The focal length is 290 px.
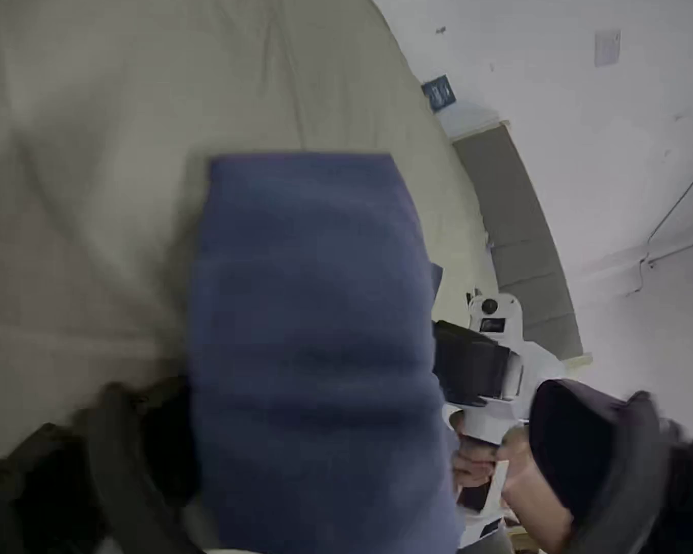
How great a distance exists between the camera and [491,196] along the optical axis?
3.564 ft

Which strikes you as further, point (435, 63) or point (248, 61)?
point (435, 63)

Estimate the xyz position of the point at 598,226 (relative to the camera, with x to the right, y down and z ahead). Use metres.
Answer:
(2.817, -0.509, 2.367)

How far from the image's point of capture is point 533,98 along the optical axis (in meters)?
1.031

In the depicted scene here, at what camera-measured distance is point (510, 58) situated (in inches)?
33.50

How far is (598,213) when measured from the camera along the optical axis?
210.5cm

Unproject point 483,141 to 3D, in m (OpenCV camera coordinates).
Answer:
(0.653, -0.650, 1.178)

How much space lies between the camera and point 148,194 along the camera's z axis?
82 mm

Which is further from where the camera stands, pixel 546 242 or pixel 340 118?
pixel 546 242

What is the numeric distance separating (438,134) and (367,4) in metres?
0.491

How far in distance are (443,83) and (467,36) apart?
25.6 centimetres

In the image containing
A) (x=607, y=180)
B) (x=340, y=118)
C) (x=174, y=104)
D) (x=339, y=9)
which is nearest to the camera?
(x=174, y=104)

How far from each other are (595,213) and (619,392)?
3.352 m

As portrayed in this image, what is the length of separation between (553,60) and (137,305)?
154.8 cm

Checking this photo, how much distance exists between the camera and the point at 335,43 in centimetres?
25.4

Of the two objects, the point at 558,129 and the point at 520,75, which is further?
the point at 558,129

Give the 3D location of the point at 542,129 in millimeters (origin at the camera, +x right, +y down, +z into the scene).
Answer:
(1086, -819, 1217)

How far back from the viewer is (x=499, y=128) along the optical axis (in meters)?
1.156

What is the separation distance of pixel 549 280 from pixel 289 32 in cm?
109.7

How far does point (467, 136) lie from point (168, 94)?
4.794 ft

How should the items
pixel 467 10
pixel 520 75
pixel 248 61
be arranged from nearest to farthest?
pixel 248 61
pixel 467 10
pixel 520 75

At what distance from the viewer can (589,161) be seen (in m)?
1.413

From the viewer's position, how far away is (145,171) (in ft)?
0.266
